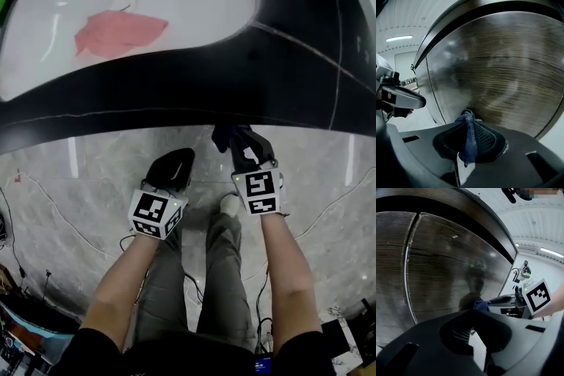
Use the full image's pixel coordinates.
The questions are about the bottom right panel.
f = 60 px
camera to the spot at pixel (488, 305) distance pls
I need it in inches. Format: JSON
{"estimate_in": 6.9}

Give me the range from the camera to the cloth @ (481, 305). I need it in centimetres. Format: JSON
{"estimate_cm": 18.5}

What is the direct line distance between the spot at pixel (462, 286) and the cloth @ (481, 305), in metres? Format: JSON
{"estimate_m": 0.095}

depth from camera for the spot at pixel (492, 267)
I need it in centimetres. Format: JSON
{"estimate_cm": 17.8}

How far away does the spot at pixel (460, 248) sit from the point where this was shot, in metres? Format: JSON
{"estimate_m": 0.106}

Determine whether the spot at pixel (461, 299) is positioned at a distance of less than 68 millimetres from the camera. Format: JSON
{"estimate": false}

